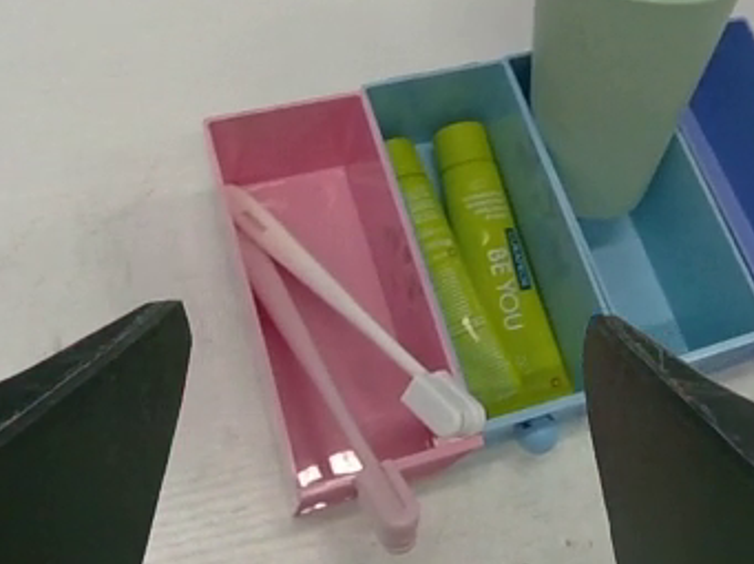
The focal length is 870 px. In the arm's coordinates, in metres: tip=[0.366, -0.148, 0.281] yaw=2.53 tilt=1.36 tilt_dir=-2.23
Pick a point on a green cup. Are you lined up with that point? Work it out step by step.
Green cup: at (604, 91)
Going straight down, the gripper lands at: (274, 535)
Offset right in the image: about 0.115 m
Offset up in the image: about 0.166 m
Image right, in the arm's axes = (cos(yaw), sin(yaw)) = (cos(2.53), sin(2.53)) = (-0.819, 0.574)
Image up, in the arm's axes = (-sin(yaw), cos(yaw)) = (-0.574, -0.819)
Move = offset right * image right + offset up * image up = 0.115 * (-0.819, 0.574) + 0.166 * (-0.574, -0.819) = (-0.189, -0.070) m
Goal = tip + move = (0.366, -0.148) + (-0.189, -0.070) = (0.177, -0.218) m
Length of the move = sqrt((-0.189)^2 + (-0.070)^2) = 0.202 m
Lined up (within 0.02 m)? 0.202 >= 0.02, so no
